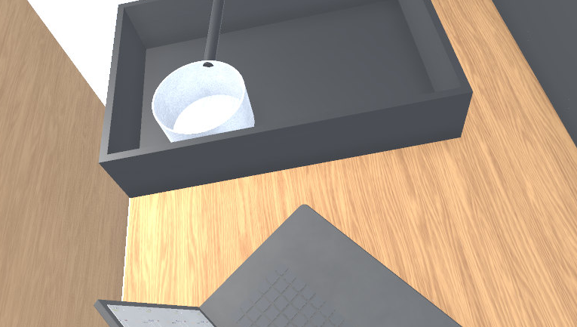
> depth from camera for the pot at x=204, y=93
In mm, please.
944mm
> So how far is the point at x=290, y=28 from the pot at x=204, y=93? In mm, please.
249mm
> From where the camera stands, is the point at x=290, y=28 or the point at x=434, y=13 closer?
the point at x=434, y=13
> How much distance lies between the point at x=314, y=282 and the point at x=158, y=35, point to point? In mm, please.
654mm
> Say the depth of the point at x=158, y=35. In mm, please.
1039mm
